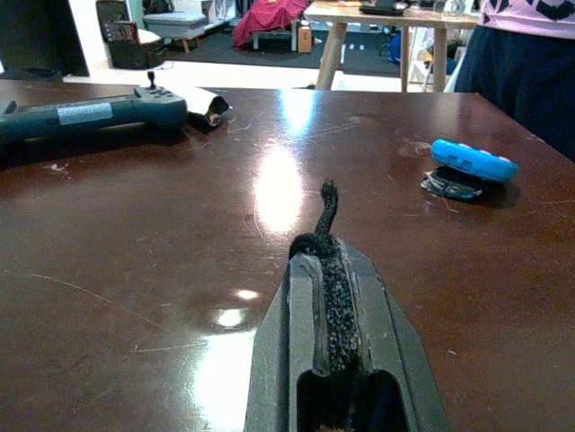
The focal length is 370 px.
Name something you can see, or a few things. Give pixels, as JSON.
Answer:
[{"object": "thin black cord", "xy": [326, 205]}]

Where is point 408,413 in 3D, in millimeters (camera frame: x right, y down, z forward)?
(20, 34, 61)

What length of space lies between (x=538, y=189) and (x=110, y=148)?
17.41 inches

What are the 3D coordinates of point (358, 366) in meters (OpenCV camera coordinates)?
(0.013, 0.030, 0.069)

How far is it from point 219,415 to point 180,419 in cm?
1.7

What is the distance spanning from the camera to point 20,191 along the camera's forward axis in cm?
33.0

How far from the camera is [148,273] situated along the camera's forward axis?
23.6cm

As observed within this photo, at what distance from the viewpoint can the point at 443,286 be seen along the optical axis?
0.225m

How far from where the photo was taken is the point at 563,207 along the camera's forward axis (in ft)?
1.021

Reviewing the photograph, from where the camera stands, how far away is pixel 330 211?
122 millimetres

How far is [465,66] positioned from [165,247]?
2.615 feet

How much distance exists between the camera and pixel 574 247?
26.1 centimetres

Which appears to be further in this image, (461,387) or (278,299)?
(461,387)

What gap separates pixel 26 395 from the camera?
0.163 metres

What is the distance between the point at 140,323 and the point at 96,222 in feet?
0.423

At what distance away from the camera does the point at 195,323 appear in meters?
0.200

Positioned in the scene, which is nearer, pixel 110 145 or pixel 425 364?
pixel 425 364

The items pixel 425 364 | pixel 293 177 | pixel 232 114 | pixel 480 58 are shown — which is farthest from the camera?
pixel 480 58
